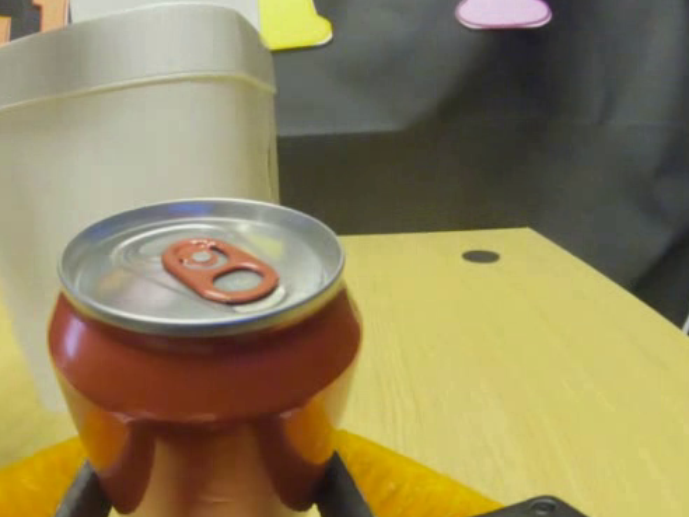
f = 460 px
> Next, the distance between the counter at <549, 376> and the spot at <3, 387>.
Roughly 47.2 centimetres.
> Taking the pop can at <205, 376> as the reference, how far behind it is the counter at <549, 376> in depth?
Roughly 26.9 centimetres.
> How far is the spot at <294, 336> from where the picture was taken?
Roughly 7.8 centimetres.
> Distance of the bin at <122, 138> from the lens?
Roughly 20.5 centimetres.
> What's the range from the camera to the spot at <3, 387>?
Roughly 29.5 centimetres.
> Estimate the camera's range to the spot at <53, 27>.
Roughly 64.8 centimetres.
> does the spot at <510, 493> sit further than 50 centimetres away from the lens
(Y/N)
N.
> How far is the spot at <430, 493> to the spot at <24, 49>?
Roughly 29.6 centimetres.
